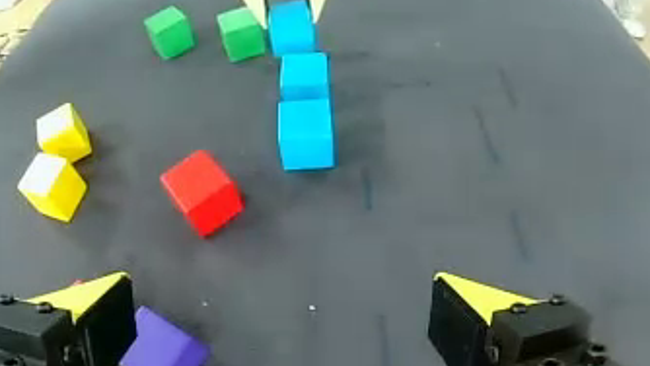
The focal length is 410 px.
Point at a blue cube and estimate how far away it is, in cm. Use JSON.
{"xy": [308, 145], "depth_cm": 23.1}
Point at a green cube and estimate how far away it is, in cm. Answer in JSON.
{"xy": [170, 28], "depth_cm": 32.1}
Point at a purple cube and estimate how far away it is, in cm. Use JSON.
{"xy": [164, 359], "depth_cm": 15.0}
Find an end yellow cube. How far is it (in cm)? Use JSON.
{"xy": [61, 129], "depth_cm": 25.1}
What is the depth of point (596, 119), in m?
0.24
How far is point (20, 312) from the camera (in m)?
0.06
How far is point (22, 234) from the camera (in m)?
0.23
